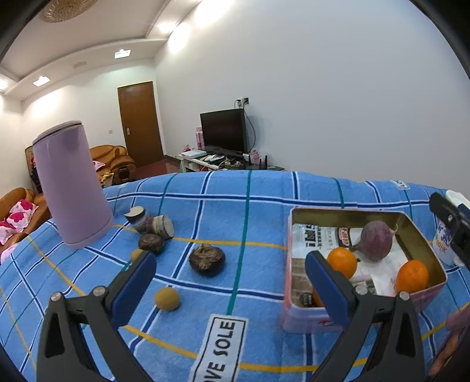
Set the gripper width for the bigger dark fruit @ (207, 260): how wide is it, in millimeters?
I'd put it at 43 mm.

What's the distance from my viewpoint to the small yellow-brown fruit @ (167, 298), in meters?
It's 0.156 m away.

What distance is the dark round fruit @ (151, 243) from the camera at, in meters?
0.232 m.

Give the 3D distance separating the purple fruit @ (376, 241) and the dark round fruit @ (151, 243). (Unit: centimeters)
Looks like 29.5 cm.

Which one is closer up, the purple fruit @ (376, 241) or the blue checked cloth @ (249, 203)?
The purple fruit is nearer.

